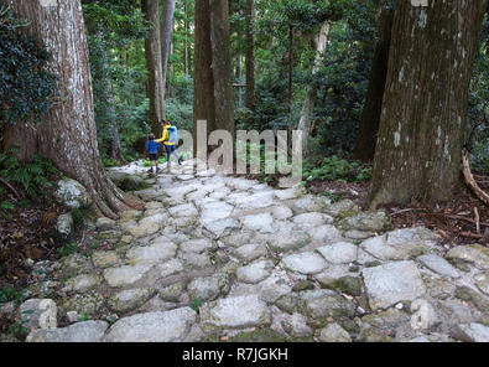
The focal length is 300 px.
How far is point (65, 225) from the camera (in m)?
3.416
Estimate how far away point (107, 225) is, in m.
3.905
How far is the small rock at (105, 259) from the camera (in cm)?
317.4
